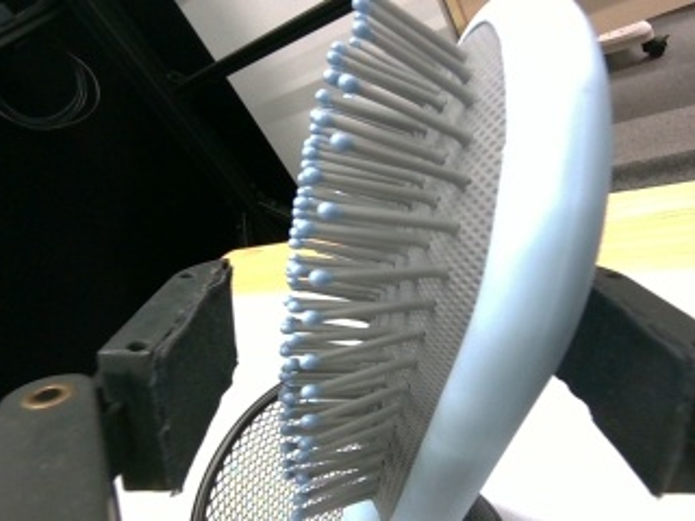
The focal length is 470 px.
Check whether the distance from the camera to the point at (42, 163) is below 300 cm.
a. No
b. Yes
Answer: b
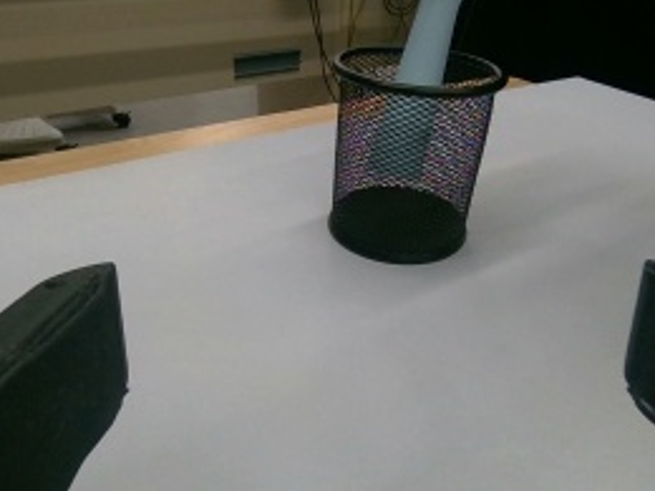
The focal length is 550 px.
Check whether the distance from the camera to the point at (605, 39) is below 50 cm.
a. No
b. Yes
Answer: a
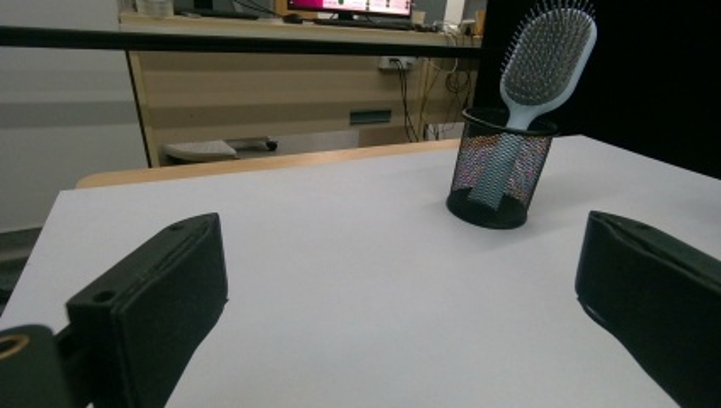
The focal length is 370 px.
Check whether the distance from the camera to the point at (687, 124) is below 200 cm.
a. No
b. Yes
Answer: b
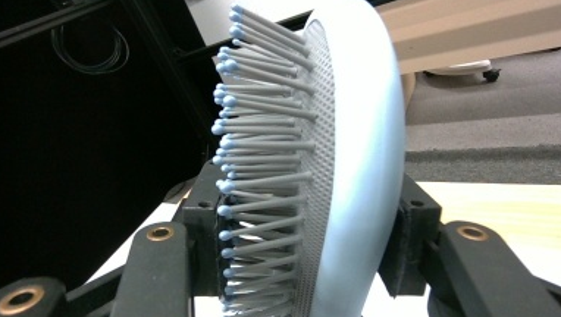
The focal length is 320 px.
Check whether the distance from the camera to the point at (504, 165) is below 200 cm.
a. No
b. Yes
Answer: b
